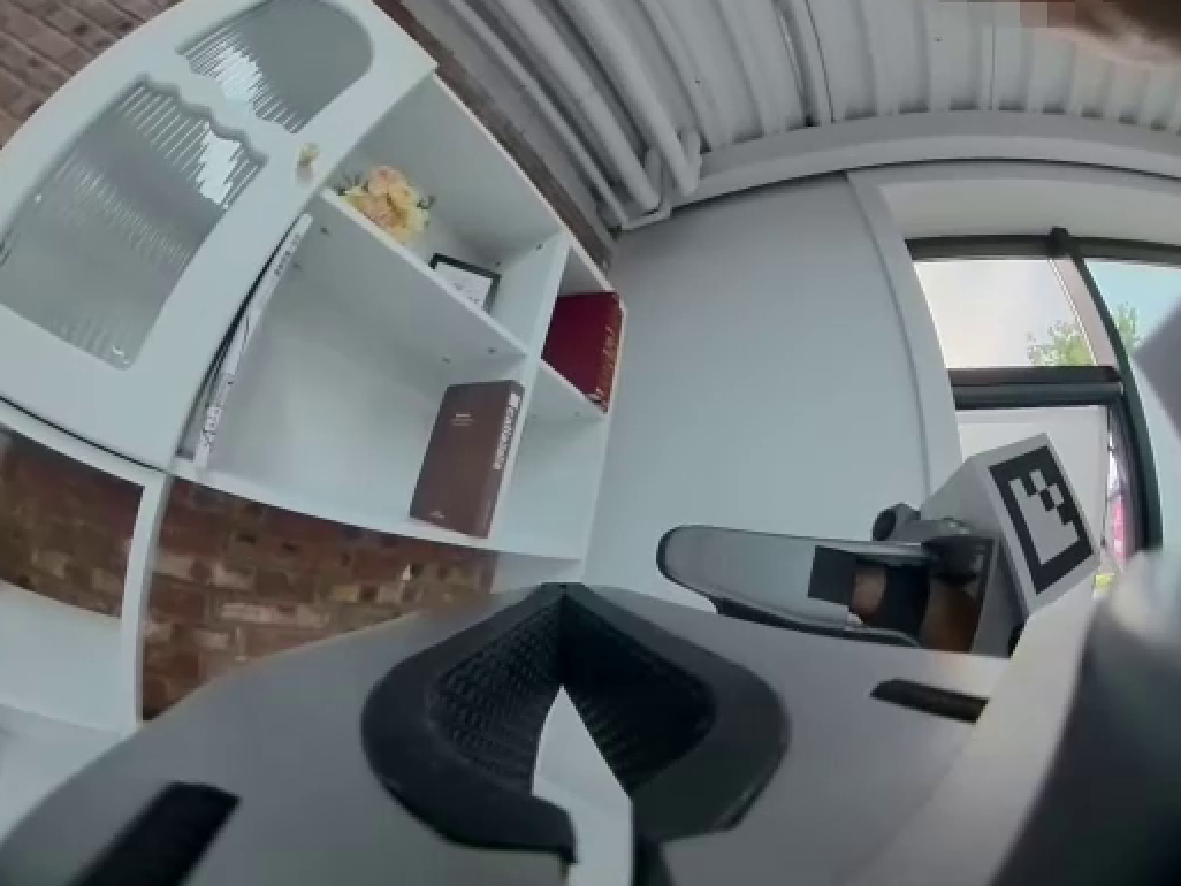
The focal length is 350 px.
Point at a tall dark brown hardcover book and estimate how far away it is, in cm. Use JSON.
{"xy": [473, 431], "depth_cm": 53.6}
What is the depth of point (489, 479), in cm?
48.8
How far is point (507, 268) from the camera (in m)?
0.750
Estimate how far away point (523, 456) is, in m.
0.887
